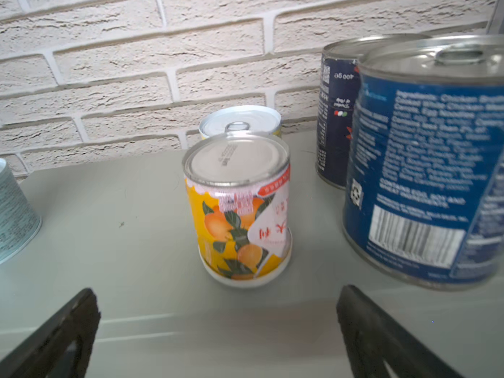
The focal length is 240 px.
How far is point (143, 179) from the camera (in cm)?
28.3
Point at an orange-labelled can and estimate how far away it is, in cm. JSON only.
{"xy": [239, 208], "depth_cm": 12.8}
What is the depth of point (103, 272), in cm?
18.2
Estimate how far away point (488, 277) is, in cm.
12.9
